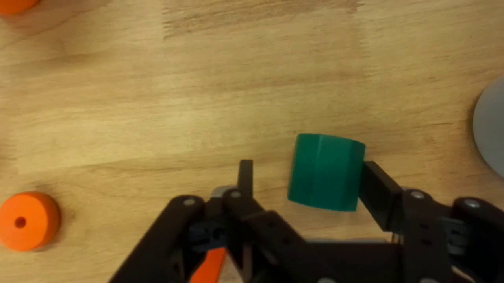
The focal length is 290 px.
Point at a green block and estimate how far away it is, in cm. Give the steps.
Pixel: (324, 184)
Opposite edges: (320, 207), (332, 136)
Apparent size = √((332 - 320)² + (207 - 136)²) = 72 px
True size ≈ 3.9 cm
Depth = focal length × true size / apparent size = 290 × 3.9 / 72 = 15.7 cm
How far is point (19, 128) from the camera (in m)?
0.197
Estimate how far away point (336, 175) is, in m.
0.154
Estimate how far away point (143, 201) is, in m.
0.190
